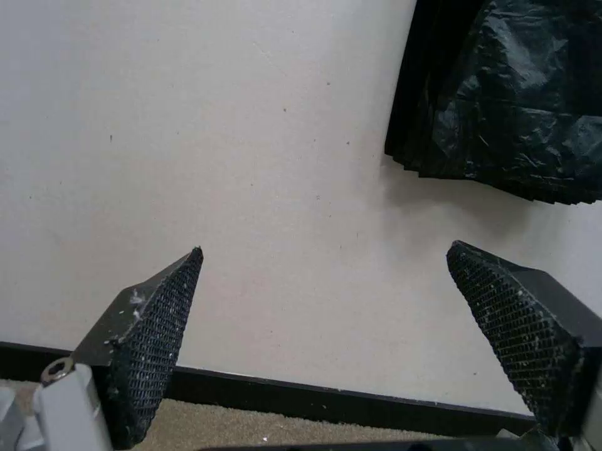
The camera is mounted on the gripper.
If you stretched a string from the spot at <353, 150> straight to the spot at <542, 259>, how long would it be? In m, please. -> 0.386
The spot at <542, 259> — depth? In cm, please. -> 55.4
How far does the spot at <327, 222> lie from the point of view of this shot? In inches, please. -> 20.5
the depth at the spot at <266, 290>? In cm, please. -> 54.4
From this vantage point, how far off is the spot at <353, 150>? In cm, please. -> 49.5
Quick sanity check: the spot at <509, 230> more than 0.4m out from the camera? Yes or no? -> yes
